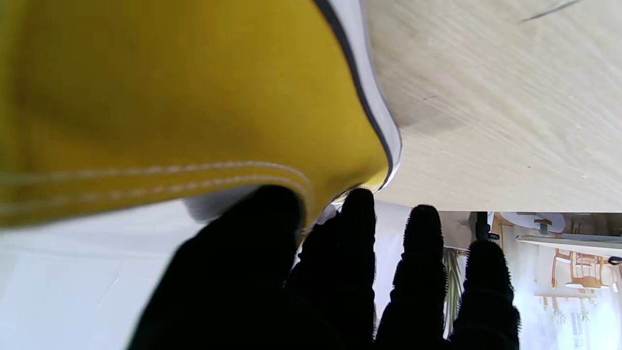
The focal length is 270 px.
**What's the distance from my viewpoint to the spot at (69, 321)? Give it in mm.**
It's 321 mm away.

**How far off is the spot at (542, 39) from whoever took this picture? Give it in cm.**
Roughly 8.7 cm from the viewpoint.

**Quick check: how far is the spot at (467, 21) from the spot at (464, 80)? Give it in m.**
Close to 0.034 m.

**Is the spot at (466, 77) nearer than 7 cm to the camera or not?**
no

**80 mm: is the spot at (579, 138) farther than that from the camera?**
yes

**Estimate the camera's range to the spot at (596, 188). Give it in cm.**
Somewhere near 22.3 cm.

